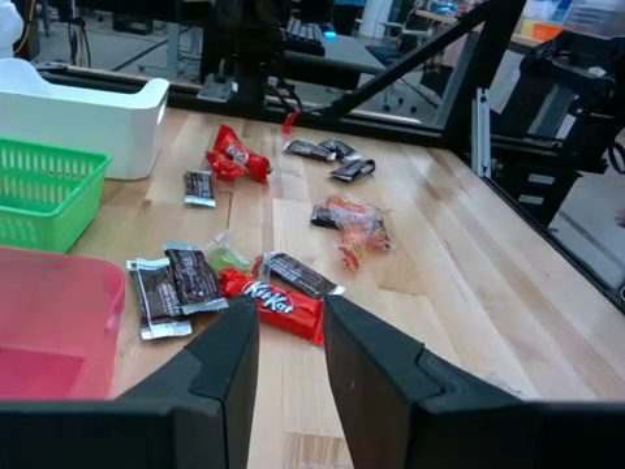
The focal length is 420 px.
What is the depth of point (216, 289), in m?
0.298
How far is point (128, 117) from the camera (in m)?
0.408
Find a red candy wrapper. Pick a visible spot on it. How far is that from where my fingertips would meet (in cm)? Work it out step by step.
Where the fingertips would meet: at (292, 311), depth ≈ 11.0 cm
Red candy wrapper: at (289, 308), depth ≈ 29.6 cm
Forward = object depth - fingertip depth = 29.6 - 11.0 = 18.6 cm
Right of the fingertips ≈ 1.5 cm
Down from the fingertips ≈ 3.0 cm
Total distance = √(forward² + right² + down²) = √(18.6² + 1.5² + 3.0²) = 18.9 cm
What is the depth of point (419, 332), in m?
0.312
